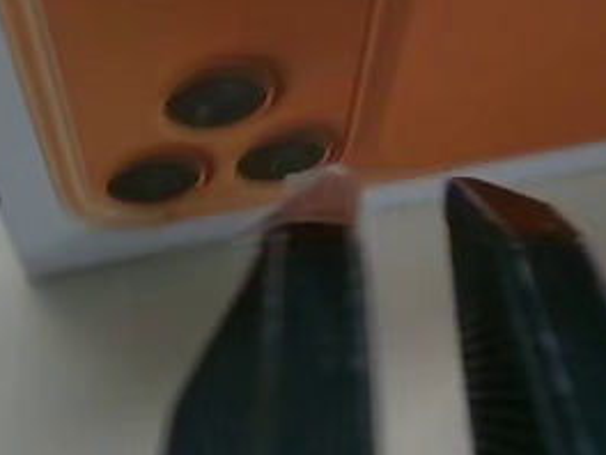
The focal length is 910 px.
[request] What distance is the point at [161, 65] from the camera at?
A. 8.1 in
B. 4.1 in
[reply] B
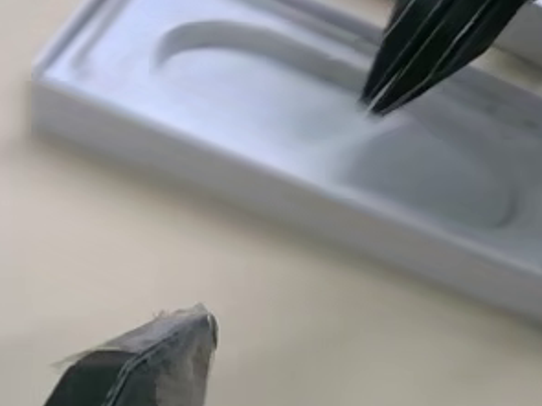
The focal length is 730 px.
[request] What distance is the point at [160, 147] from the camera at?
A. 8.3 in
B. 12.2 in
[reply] A
